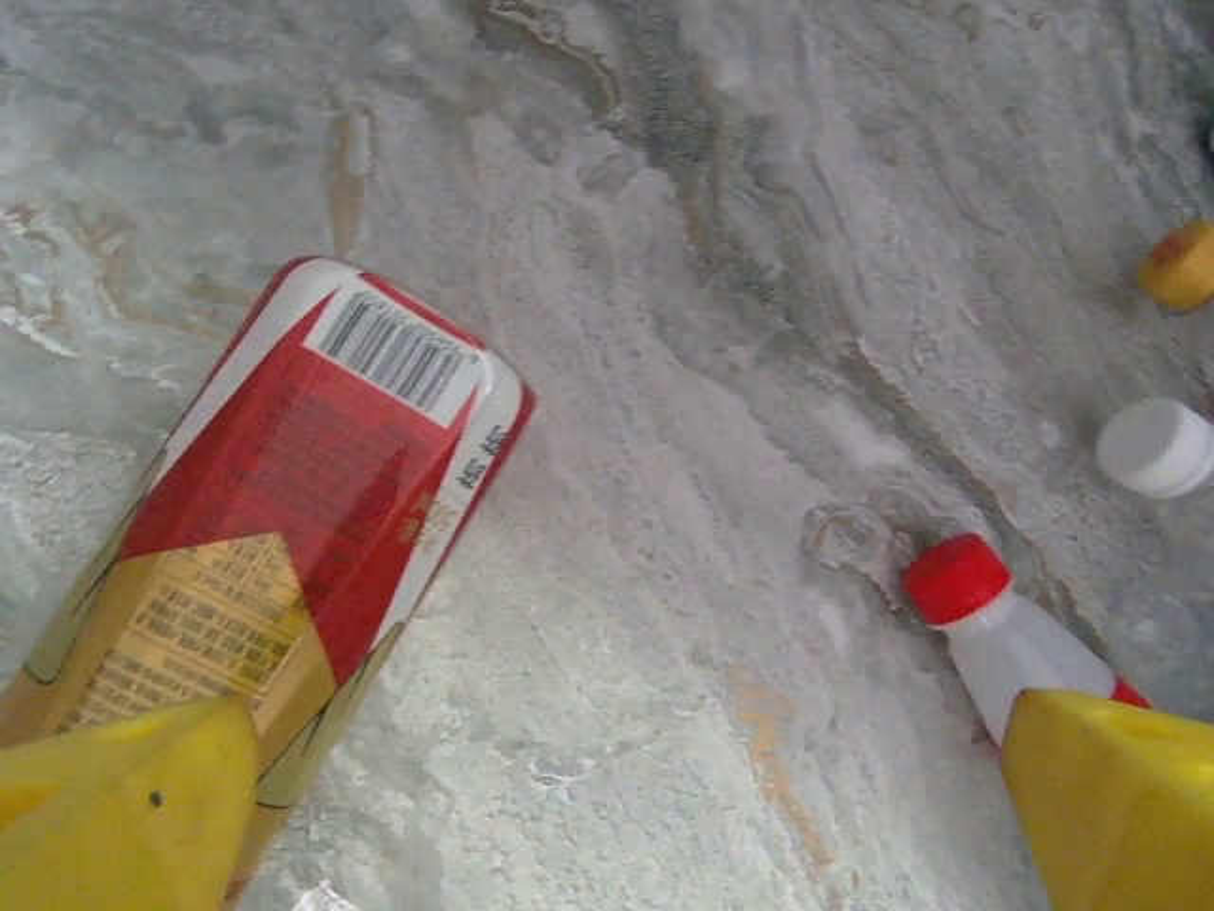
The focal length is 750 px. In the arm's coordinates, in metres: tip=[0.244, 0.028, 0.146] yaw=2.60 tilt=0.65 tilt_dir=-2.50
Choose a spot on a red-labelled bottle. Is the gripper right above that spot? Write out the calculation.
Red-labelled bottle: pixel (1029, 655)
Where the gripper would land: (503, 642)
Offset right in the image ≈ 0.158 m
Offset up in the image ≈ -0.007 m
Image right, in the arm's axes = (cos(yaw), sin(yaw)) = (cos(2.60), sin(2.60)) = (-0.857, 0.516)
Image up, in the arm's axes = (-sin(yaw), cos(yaw)) = (-0.516, -0.857)
Move = offset right × image right + offset up × image up = 0.158 × (-0.857, 0.516) + (-0.007) × (-0.516, -0.857) = (-0.132, 0.088) m
Target = tip + move = (0.244, 0.028) + (-0.132, 0.088) = (0.112, 0.116) m
Length of the move = √((-0.132)² + 0.088²) = 0.159 m
Lined up (within 0.02 m)? 0.159 ≥ 0.02, so no
